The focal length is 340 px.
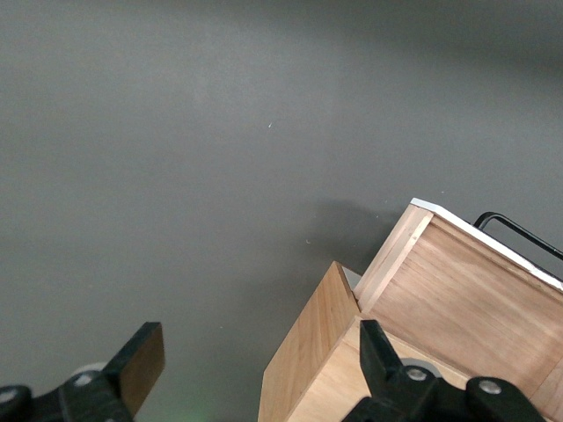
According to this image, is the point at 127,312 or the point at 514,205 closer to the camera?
the point at 514,205

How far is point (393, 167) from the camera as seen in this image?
21.95 inches

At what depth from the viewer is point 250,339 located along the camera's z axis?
0.626 meters

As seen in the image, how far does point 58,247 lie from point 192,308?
0.259 m

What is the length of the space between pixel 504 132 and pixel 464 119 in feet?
0.224

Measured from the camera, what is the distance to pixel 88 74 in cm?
54.0

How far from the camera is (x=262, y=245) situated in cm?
58.9

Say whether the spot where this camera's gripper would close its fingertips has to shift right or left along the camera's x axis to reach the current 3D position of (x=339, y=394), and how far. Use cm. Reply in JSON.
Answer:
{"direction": "right", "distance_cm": 7.6}

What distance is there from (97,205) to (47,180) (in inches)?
3.67

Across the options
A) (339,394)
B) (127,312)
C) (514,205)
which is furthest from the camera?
(127,312)

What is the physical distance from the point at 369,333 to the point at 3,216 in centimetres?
69.5

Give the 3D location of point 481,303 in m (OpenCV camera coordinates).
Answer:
(0.270, 0.122, 0.462)

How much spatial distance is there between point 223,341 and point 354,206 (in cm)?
34.2

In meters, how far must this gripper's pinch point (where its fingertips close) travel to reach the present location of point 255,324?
0.477

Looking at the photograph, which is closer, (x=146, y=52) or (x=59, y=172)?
(x=146, y=52)

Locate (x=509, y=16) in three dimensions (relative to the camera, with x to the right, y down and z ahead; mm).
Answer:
(338, -297, 507)

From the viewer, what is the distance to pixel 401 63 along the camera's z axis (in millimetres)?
525

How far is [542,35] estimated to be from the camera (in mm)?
511

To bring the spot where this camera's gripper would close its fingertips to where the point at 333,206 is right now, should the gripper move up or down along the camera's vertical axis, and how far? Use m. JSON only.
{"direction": "up", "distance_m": 0.077}

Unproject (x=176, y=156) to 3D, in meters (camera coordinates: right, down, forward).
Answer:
(-0.178, -0.096, 0.563)

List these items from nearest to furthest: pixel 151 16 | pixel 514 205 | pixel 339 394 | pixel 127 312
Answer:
pixel 339 394, pixel 151 16, pixel 514 205, pixel 127 312

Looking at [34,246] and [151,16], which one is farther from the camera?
[34,246]

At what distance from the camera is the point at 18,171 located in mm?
574

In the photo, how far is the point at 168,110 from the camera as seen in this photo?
0.548 m

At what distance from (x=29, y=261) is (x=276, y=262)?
1.458 ft

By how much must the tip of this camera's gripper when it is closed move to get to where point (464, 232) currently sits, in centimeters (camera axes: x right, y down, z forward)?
(21.9, -4.2, 22.8)

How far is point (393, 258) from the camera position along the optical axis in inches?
16.37
